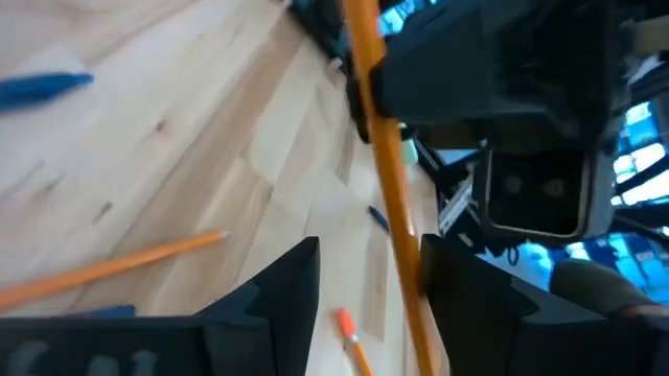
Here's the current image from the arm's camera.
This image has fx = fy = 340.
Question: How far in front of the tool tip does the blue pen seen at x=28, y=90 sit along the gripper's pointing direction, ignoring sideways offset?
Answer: The blue pen seen at x=28, y=90 is 89 mm ahead.

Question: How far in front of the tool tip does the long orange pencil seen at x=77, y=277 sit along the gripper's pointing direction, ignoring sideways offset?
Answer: The long orange pencil seen at x=77, y=277 is 43 mm ahead.

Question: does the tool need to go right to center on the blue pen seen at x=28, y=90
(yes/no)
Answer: no

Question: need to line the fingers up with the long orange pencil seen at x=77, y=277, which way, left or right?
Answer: The long orange pencil seen at x=77, y=277? left.

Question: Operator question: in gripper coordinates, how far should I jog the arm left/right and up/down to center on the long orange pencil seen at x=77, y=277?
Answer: Aligning the claw with the long orange pencil seen at x=77, y=277 in the tool frame takes 138 mm to the left and 41 mm down.

